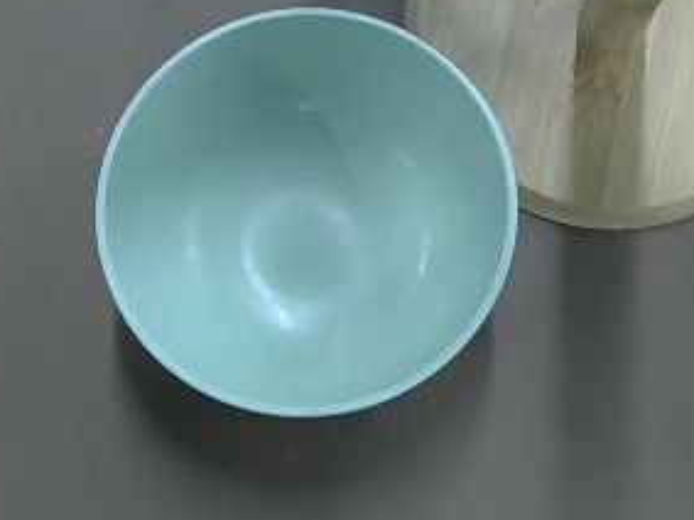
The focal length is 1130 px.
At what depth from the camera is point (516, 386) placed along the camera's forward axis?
402 mm

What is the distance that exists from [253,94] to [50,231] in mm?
95

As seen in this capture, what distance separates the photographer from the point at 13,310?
1.359ft

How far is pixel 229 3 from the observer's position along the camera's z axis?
17.13 inches

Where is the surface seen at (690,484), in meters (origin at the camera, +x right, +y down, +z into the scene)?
(0.118, 0.078, 0.393)

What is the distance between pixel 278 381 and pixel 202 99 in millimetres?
99

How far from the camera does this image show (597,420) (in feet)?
1.31

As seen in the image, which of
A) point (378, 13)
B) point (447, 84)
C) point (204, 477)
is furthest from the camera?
point (378, 13)

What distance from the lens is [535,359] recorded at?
0.40m

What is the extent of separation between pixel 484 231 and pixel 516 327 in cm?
5.3

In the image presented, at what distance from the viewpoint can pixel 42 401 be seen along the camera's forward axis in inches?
16.03

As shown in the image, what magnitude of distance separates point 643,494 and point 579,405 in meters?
0.04

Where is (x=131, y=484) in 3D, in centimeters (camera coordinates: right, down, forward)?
(-7.7, 8.0, 40.0)

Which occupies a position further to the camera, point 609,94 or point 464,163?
point 609,94

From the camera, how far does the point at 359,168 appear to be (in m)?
0.41

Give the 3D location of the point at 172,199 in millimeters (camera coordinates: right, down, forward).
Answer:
(-60, -21, 389)

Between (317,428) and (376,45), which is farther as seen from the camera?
(317,428)

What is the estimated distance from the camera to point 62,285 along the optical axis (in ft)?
1.36

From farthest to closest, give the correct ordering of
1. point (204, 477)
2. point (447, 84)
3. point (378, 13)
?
point (378, 13)
point (204, 477)
point (447, 84)

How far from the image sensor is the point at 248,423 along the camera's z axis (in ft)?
1.32

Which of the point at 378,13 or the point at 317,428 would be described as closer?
the point at 317,428

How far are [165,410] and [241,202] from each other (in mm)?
80

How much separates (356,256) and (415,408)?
0.190 ft
